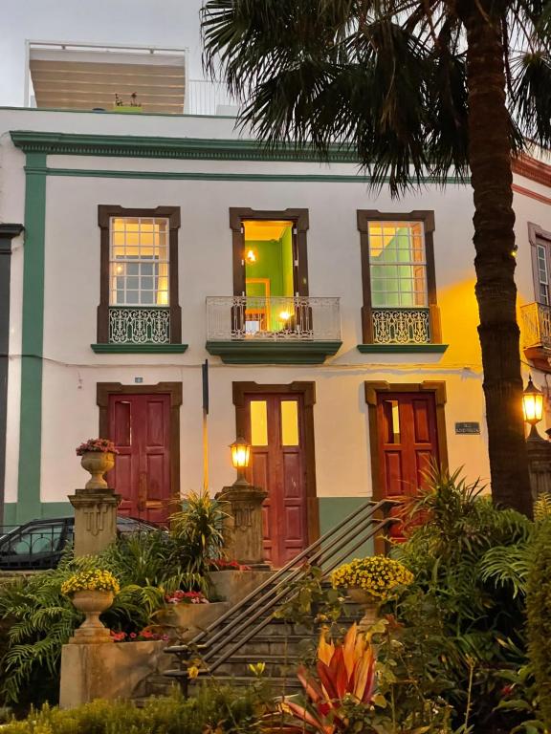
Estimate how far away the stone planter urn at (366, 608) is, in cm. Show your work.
Opposite edges: (354, 588), (368, 630)
True size ≈ 34.2 cm
Size in the image = √((368 − 354)² + (630 − 588)²) = 44 px
Focal length ≈ 970 px
Distance = focal length × true size ÷ size in the image = 970 × 34.2 ÷ 44 = 754.0 cm
